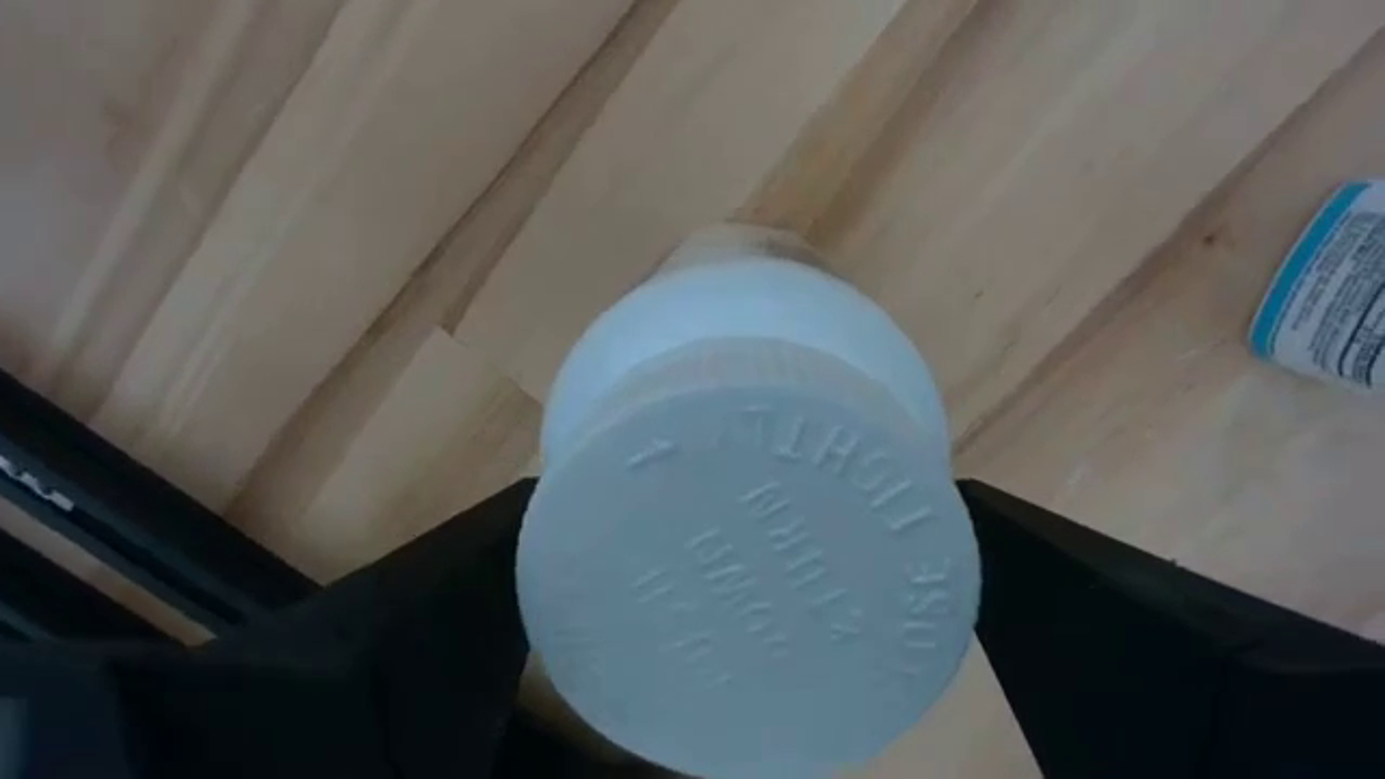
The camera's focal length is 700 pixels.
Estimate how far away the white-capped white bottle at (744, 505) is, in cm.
7.6
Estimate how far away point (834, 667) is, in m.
0.08
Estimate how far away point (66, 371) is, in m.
0.21
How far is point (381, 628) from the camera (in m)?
0.06
